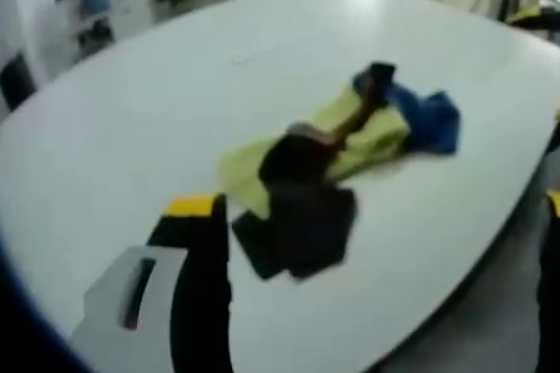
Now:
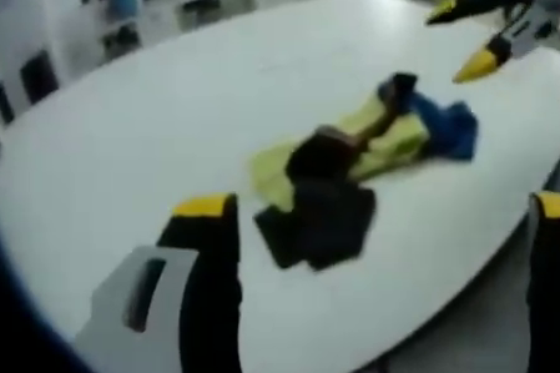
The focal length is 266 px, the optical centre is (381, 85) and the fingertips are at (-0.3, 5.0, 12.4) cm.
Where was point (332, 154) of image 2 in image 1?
[306, 156]
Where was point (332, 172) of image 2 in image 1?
[307, 174]
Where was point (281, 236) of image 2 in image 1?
[260, 244]
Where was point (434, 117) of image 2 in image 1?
[414, 109]
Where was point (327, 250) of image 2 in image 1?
[309, 257]
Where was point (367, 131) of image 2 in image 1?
[343, 127]
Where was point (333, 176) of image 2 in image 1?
[309, 178]
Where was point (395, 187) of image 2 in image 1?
[376, 186]
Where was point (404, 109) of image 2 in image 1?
[383, 101]
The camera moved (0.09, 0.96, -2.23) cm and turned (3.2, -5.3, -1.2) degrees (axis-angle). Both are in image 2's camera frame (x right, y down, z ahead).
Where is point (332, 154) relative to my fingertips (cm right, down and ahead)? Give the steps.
Match in image 1: (306, 156)
Lens distortion: small
With the camera's turn undone = (306, 156) rotated by (-3.2, 5.3, 1.2) degrees = (329, 169)
Parallax in y = 169 - 154 = 15 px
Pixels from centre = 169 - 85 = 84 px
Depth = (focal length × move down - pixels from centre × move ahead) / parallax = (266 × 0.96 - 84 × (-2.23)) / 15 = (255.36 - (-187.32)) / 15 = 442.68 / 15 = 29.5 cm
Right of the camera ≈ -5.7 cm
Down from the camera ≈ 8.0 cm
From the fingertips = (right, down, depth) - fingertips = (-5.7, 8.0, 29.5) - (-0.3, 5.0, 12.4) = (-5.4, 3.0, 17.1) cm
If I closed now, would that point be between the fingertips? no
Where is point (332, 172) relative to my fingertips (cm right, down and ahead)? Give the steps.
Match in image 1: (307, 174)
Lens distortion: too large to triangulate
Depth by eye ≈ 30.5 cm
Right of the camera ≈ -5.9 cm
Down from the camera ≈ 10.6 cm
From the fingertips = (right, down, depth) - fingertips = (-5.9, 10.6, 30.5) - (-0.3, 5.0, 12.4) = (-5.6, 5.6, 18.1) cm
If I closed now, would that point be between the fingertips? no
